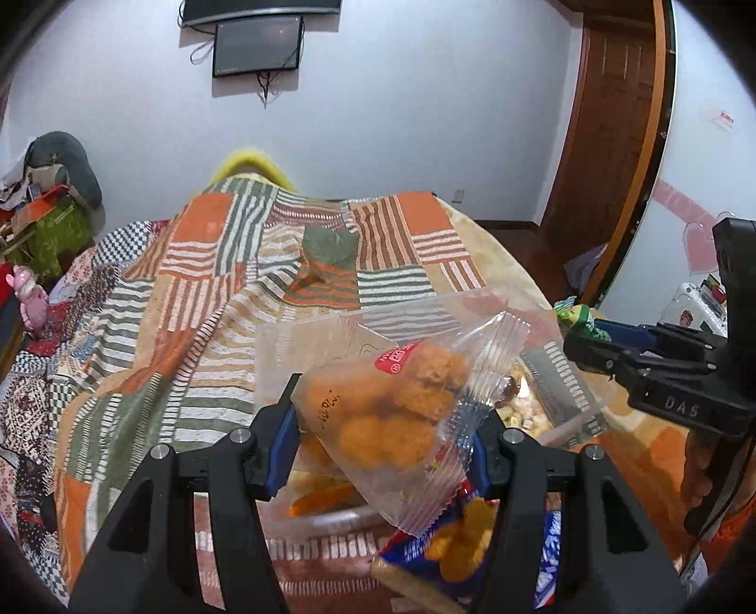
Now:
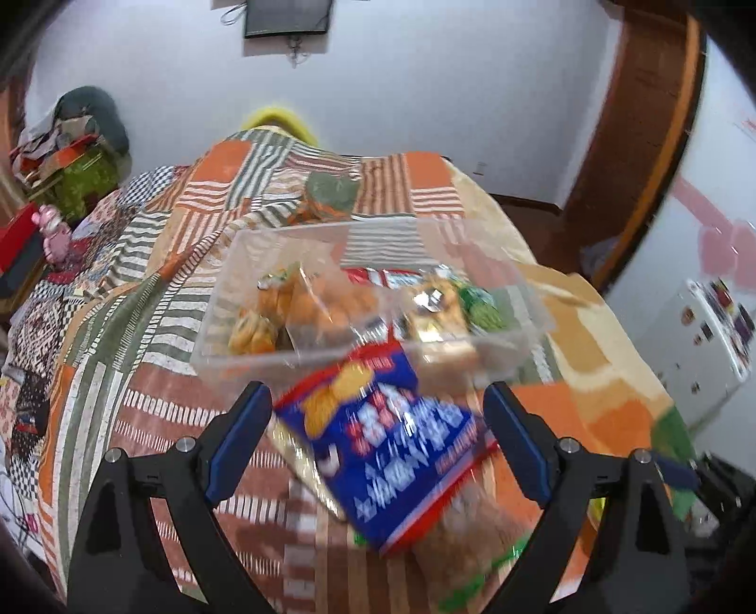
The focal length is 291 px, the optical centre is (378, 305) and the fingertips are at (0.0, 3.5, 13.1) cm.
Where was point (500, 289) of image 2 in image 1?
[538, 351]
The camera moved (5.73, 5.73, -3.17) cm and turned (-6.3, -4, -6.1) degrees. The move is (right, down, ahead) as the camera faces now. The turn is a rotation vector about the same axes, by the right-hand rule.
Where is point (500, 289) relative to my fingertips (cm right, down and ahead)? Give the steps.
In image 1: (538, 351)
Lens distortion: too large to triangulate
Estimated depth ≈ 26.0 cm
Right of the camera ≈ 11.6 cm
Down from the camera ≈ -1.6 cm
From the fingertips = (right, down, depth) - fingertips = (11.6, -1.6, 26.0) - (0.0, 3.5, 13.1) = (11.6, -5.1, 12.9) cm
Between the fingers? no
